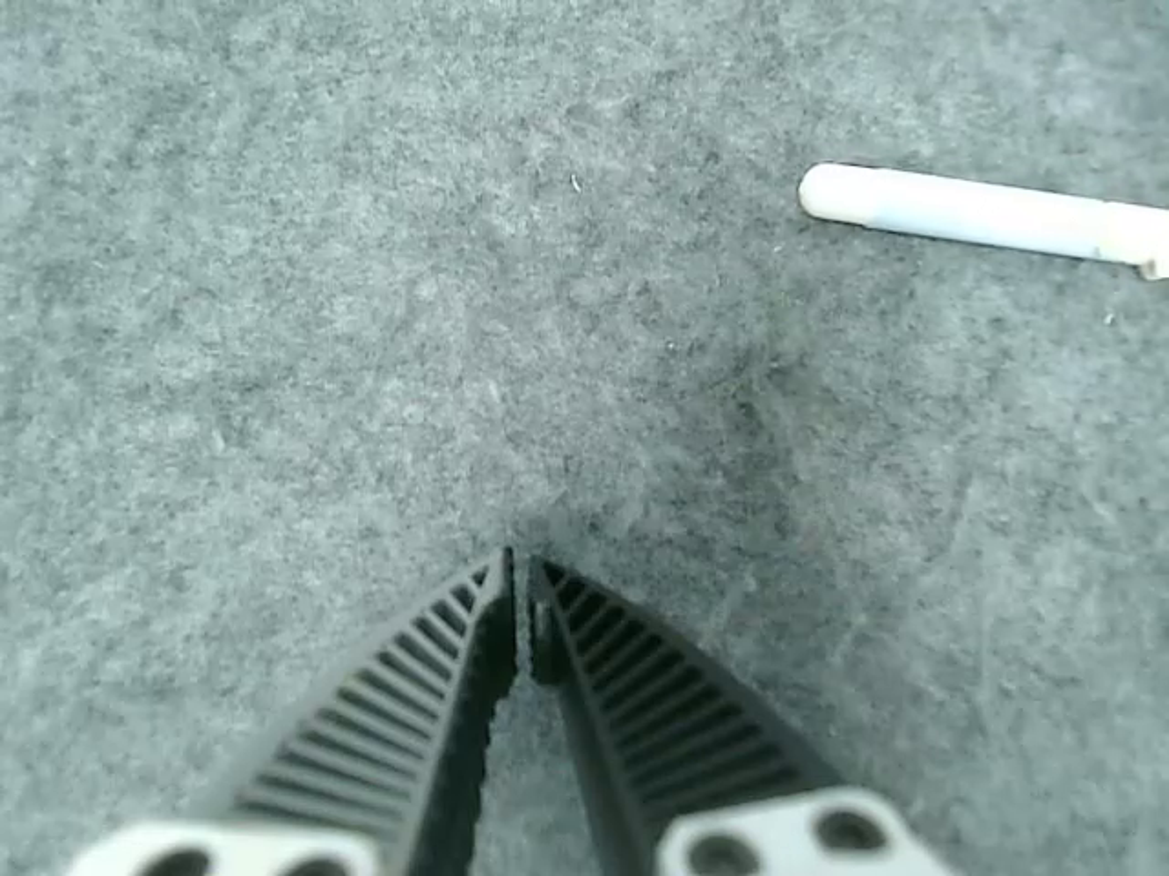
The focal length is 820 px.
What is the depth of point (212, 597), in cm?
14.8
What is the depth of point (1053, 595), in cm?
16.0
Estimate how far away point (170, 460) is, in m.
0.154
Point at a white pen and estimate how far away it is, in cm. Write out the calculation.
Pixel: (978, 208)
Edge pixels: (981, 244), (990, 184)
Size in pixels = √((990 − 981)² + (244 − 184)²) = 61 px
True size ≈ 1.3 cm
Depth = focal length × true size ÷ size in pixels = 820 × 1.3 ÷ 61 = 17.5 cm
